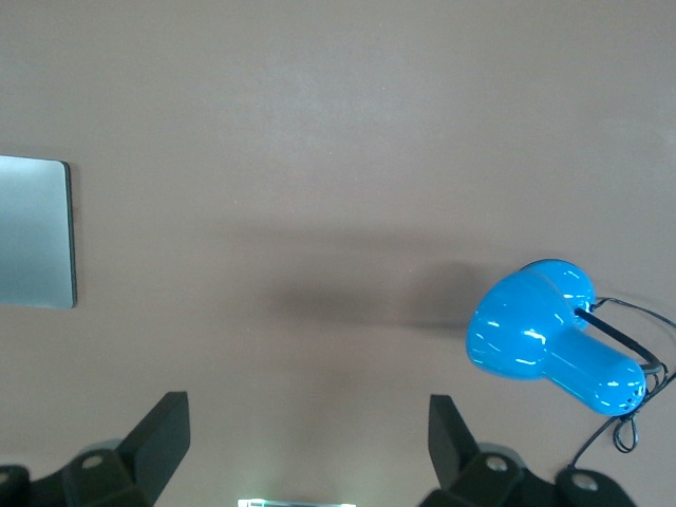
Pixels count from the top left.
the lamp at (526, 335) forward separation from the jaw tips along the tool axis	0.198 m
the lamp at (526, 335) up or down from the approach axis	down
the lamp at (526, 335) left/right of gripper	right
